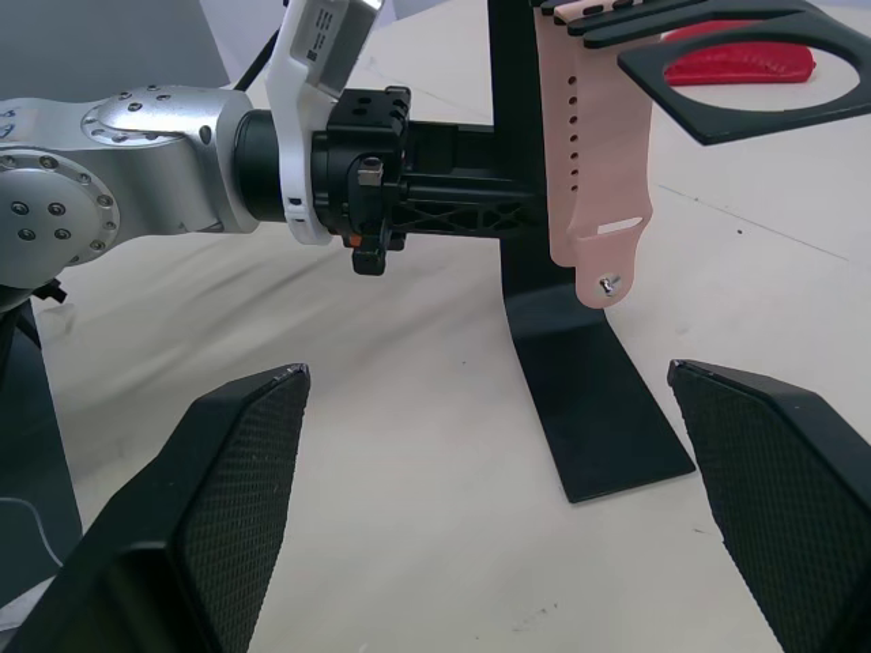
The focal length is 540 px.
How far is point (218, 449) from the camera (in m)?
0.065
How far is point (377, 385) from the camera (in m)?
0.287
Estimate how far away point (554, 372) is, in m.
0.269
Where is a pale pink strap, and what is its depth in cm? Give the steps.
Location: (596, 112)
Endpoints: (546, 161), (646, 154)
Apparent size = √((646 − 546)² + (161 − 154)²) = 100 px
Physical size ≈ 3.7 cm
Distance from the camera = focal length × physical size / apparent size = 540 × 3.7 / 100 = 20.0 cm
